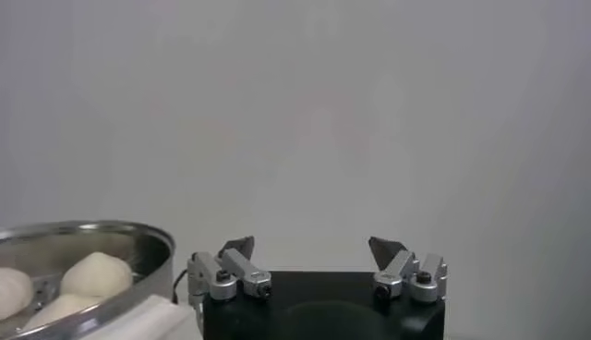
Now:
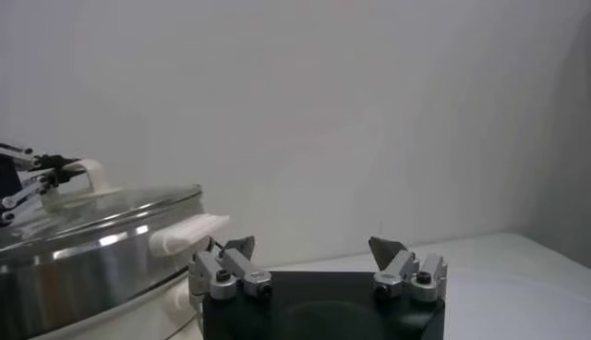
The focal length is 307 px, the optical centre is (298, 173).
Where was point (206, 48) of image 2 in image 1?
[234, 50]
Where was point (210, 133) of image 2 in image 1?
[218, 148]
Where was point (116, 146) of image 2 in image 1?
[116, 136]
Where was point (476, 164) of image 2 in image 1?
[522, 268]
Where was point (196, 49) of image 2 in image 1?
[223, 49]
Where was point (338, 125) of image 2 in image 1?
[365, 177]
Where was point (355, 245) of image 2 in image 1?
hidden
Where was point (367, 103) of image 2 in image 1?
[407, 162]
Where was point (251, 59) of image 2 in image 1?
[283, 76]
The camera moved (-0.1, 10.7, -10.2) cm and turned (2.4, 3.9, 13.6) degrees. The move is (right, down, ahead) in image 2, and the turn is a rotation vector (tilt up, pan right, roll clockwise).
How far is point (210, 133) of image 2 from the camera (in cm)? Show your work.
Same point in image 1: (218, 148)
Lens distortion: small
Corrected for the turn = (218, 148) rotated by (-2.4, -3.9, -13.6) degrees = (193, 183)
Shift in y = 183 - 133 = 50 px
Pixels from centre = 183 - 173 = 10 px
Depth = (focal length · move down - pixels from centre · move ahead) / shift = (307 · 10.7 - 10 · (-10.2)) / 50 = (3284.9 - (-102)) / 50 = 3386.9 / 50 = 67.7 cm
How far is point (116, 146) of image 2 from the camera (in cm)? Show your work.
Same point in image 1: (116, 136)
Lens distortion: small
Corrected for the turn = (116, 136) rotated by (-2.4, -3.9, -13.6) degrees = (85, 196)
Shift in y = 196 - 146 = 50 px
Pixels from centre = 196 - 173 = 23 px
Depth = (focal length · move down - pixels from centre · move ahead) / shift = (307 · 10.7 - 23 · (-10.2)) / 50 = (3284.9 - (-234.6)) / 50 = 3519.5 / 50 = 70.4 cm
